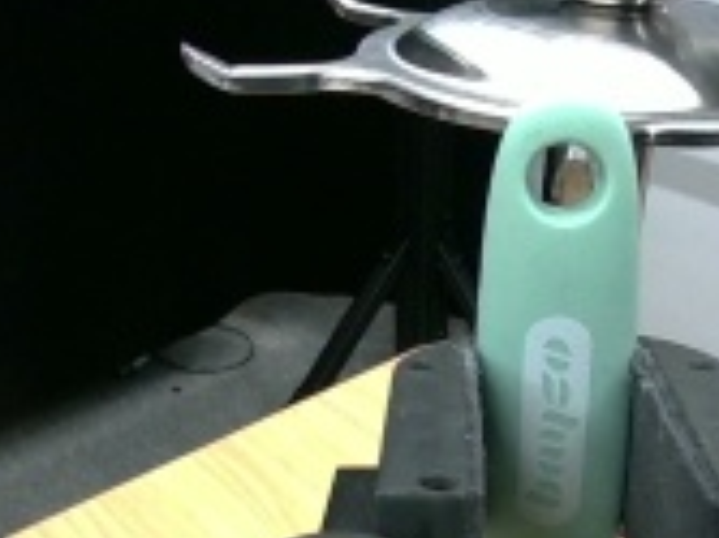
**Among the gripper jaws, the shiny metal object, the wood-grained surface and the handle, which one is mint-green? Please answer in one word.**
Handle

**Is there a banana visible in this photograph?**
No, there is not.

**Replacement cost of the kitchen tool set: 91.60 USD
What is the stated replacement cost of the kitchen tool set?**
The stated replacement cost is 91.60 USD.

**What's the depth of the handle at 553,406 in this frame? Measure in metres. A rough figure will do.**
approximately 0.1m

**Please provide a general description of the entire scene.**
A mint-green handle with a round hole near its top stands between two dark gripper jaws. Behind it is a shiny metal object with projecting arms, and a light wood-grained surface is visible below. The background is mostly dark, with a grey floor, a thin cable and black stand-like legs.

